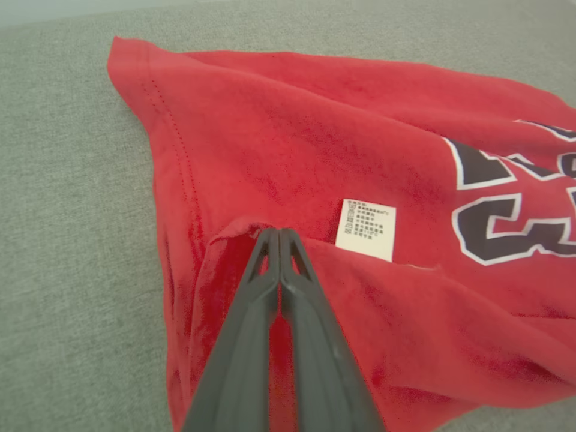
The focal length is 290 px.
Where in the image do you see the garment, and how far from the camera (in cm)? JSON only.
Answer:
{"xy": [303, 150], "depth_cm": 13.9}

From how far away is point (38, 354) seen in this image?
0.289 ft

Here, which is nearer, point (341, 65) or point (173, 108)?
point (173, 108)

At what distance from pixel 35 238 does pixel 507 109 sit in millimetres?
261

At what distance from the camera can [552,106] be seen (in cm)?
19.6

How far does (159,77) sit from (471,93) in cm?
18.4

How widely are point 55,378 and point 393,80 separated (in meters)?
0.219

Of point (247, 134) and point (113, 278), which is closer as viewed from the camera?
point (113, 278)

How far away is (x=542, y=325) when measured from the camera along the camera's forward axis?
135 millimetres

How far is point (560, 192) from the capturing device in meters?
0.148

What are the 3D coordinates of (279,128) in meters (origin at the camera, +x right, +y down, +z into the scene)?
(-0.005, -0.041, 0.137)

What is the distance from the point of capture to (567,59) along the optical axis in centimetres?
31.8

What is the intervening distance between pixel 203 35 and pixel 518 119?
8.12 inches

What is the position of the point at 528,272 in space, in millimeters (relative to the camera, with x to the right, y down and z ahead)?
(121, 28, 148)

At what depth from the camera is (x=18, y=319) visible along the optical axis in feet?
0.297

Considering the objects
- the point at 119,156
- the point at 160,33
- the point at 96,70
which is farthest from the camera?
the point at 160,33

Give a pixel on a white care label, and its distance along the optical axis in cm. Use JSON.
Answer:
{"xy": [366, 222], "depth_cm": 13.2}

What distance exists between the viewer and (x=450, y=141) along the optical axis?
0.145m

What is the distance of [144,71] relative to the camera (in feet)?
0.459
